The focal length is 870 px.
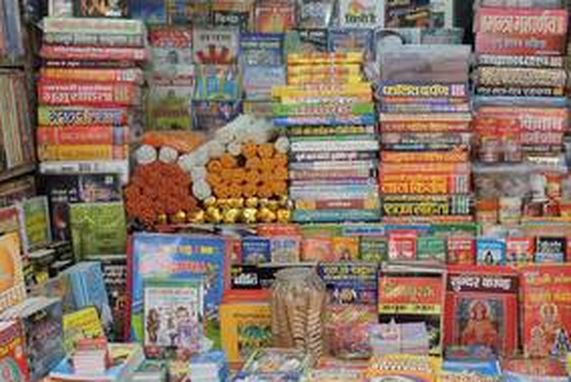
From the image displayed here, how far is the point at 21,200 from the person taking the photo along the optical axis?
138 inches

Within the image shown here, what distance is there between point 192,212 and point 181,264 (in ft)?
0.82

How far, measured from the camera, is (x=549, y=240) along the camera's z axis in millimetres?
3179

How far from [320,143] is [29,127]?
3.83 feet

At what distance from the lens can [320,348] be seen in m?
3.00

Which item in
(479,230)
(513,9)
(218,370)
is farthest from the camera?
(513,9)

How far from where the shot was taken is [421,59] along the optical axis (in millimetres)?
3441

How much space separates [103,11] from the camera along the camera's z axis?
3667 mm

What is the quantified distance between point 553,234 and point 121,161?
1.72 metres

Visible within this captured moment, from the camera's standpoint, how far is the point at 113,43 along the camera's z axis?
11.9 feet

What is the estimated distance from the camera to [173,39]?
4.24 metres

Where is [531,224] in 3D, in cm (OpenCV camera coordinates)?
(94, 12, 324)

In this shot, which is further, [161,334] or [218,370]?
[161,334]

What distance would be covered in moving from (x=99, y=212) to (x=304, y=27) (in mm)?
1409

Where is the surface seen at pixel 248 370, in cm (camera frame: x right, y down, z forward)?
(-11, 55, 267)

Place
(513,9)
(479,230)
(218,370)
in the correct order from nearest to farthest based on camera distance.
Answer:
(218,370)
(479,230)
(513,9)

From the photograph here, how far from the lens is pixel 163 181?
3.51 m

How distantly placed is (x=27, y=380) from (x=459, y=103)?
1.84 metres

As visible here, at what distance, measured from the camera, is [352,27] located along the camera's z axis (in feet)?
14.0

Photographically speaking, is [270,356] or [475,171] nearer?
[270,356]

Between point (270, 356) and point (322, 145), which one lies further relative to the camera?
point (322, 145)

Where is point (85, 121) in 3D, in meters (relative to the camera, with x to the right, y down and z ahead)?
(-0.79, -0.27, 3.61)

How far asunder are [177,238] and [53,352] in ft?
2.16
